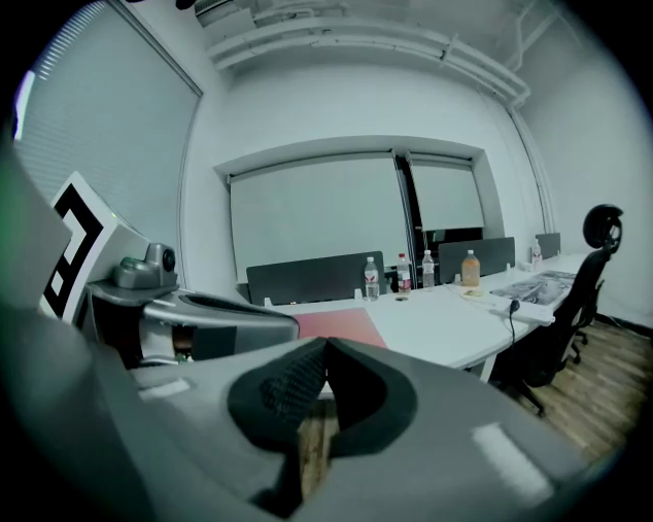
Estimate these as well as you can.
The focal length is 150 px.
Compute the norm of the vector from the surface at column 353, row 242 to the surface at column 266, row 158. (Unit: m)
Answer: 0.856 meters
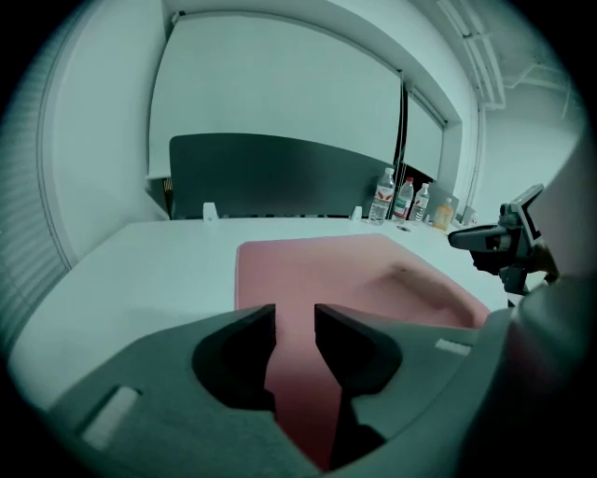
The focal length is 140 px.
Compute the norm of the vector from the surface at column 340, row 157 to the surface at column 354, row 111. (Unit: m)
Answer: 0.381 meters
